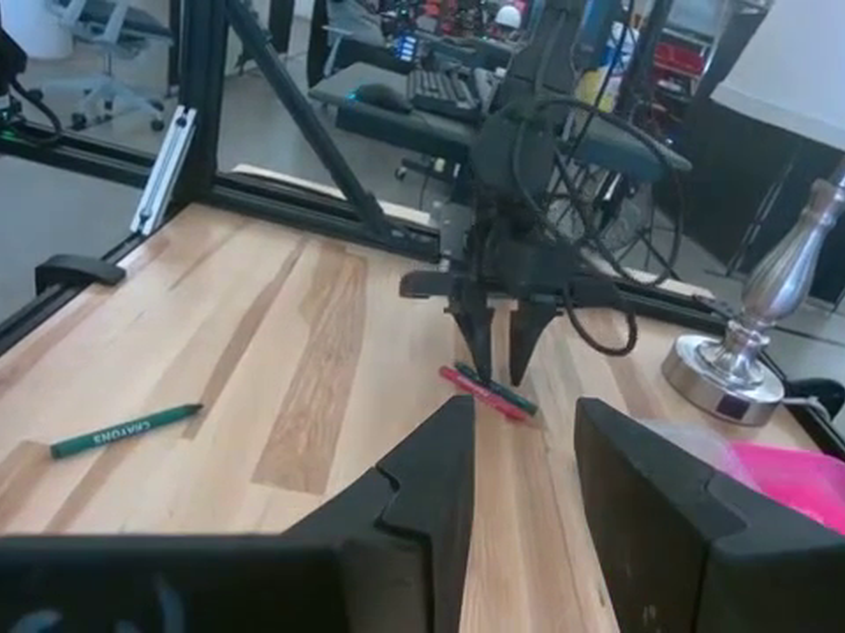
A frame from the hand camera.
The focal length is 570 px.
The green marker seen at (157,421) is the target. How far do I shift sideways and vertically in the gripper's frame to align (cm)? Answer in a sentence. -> The in-plane displacement from the gripper axis to the green marker seen at (157,421) amounts to 21.7 centimeters to the left and 13.6 centimeters down.
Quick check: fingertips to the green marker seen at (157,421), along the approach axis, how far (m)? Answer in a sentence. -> Counting only the direction the gripper points, the green marker seen at (157,421) is ahead of the jaw tips by 0.228 meters.
